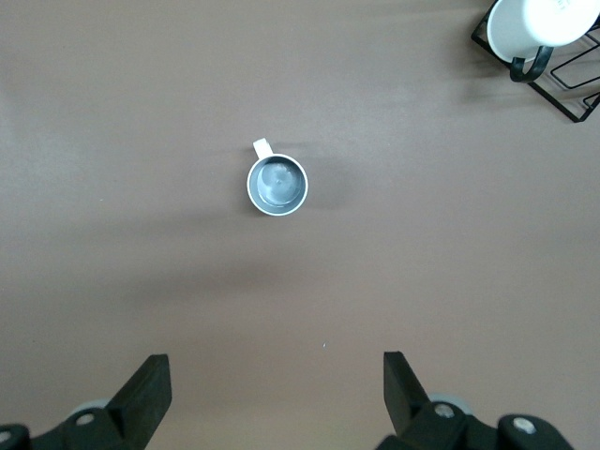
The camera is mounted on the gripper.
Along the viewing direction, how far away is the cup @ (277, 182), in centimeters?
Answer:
~56.7cm.
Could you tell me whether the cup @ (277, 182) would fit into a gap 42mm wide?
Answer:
No.
